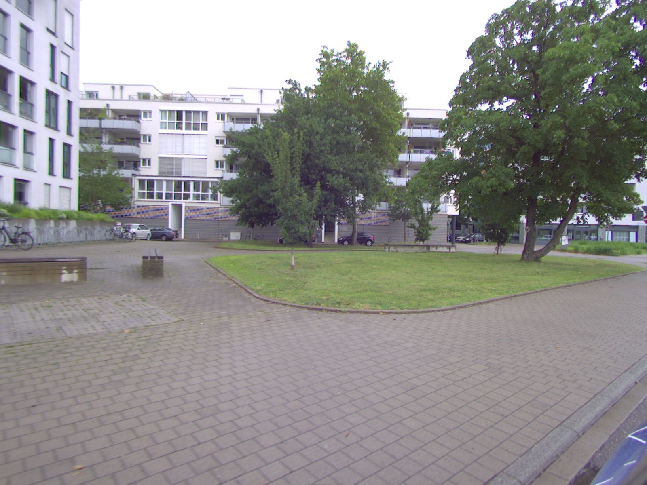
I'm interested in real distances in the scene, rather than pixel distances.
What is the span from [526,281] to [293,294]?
739 centimetres

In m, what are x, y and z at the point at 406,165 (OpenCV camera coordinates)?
(9.78, -8.72, 47.47)

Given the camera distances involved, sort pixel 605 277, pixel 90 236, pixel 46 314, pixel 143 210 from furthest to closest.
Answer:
pixel 143 210 → pixel 90 236 → pixel 605 277 → pixel 46 314

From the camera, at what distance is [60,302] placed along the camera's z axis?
6977mm

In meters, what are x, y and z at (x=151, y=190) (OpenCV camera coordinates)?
(-21.89, -6.36, 50.75)

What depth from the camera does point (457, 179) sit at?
68.9 ft

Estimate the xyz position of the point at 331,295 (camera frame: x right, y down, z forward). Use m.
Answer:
(0.17, 1.01, 8.02)

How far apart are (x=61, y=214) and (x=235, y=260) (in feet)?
46.3

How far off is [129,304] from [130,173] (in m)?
46.5

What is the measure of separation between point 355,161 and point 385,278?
16054 mm

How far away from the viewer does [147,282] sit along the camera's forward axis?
9.39 meters

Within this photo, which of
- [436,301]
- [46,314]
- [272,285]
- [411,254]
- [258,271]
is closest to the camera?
[46,314]

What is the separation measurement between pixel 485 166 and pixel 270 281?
1464cm

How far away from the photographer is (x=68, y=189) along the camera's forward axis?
27.9 m

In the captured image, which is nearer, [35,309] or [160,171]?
[35,309]

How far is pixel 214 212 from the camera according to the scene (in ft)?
152

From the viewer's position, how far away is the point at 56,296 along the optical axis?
7.40 meters

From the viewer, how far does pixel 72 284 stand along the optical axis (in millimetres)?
8759

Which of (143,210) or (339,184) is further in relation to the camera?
(143,210)

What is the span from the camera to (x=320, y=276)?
10717 millimetres

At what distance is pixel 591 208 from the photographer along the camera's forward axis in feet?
61.8

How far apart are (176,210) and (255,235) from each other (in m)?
10.5

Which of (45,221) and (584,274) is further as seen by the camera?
(45,221)
